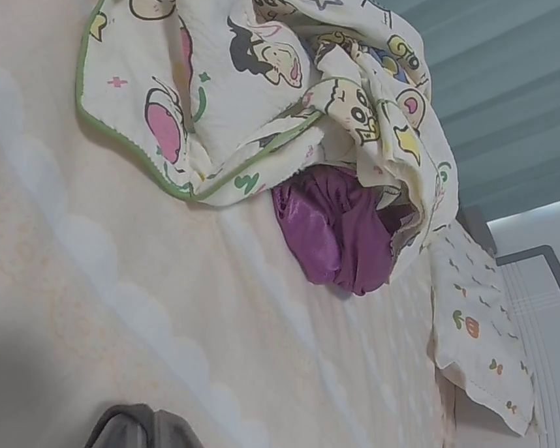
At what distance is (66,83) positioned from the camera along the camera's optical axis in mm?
103

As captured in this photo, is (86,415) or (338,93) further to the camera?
(338,93)

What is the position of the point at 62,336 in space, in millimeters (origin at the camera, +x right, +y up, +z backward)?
(-60, -33, -80)

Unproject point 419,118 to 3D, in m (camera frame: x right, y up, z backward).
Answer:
(0.099, 0.071, -0.239)

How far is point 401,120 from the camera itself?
0.188m

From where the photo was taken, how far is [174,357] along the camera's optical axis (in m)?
0.116

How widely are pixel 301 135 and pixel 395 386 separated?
0.336 metres

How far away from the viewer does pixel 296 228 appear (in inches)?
8.56

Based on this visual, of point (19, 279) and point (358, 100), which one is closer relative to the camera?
point (19, 279)

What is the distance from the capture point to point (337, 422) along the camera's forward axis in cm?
22.8

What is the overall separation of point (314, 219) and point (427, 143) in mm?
109

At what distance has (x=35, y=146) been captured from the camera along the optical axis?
3.36 inches

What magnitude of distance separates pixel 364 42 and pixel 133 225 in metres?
0.191

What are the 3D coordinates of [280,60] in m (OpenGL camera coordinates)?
(0.004, 0.087, -0.178)

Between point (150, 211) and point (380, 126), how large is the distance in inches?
5.01

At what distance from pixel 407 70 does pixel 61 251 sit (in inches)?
9.38

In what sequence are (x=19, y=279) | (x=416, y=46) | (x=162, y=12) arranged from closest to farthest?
(x=19, y=279) → (x=162, y=12) → (x=416, y=46)

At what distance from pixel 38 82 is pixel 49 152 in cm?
2.8

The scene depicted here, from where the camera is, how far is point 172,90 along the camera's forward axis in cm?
15.3

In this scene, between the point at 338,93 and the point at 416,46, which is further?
the point at 416,46

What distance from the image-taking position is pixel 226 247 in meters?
0.162

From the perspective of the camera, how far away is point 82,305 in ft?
0.290

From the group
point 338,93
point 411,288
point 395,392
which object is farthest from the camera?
point 411,288
